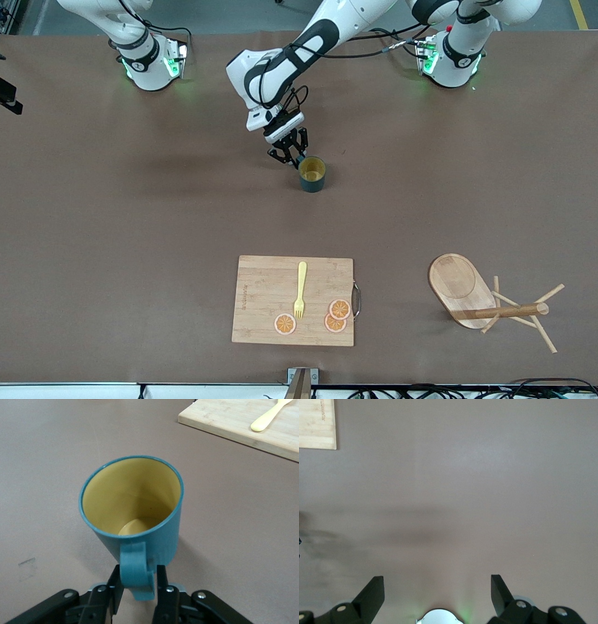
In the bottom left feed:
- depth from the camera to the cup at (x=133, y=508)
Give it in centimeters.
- I'd say 21.6 centimeters.
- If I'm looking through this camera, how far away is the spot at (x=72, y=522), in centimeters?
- Roughly 24.7 centimeters from the viewpoint.
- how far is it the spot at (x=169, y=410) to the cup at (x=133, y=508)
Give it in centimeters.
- I'd say 29.5 centimeters.
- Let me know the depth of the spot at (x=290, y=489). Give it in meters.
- 0.246 meters from the camera.
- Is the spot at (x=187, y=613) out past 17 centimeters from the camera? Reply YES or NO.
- NO.
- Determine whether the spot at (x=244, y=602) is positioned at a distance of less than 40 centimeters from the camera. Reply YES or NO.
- YES.
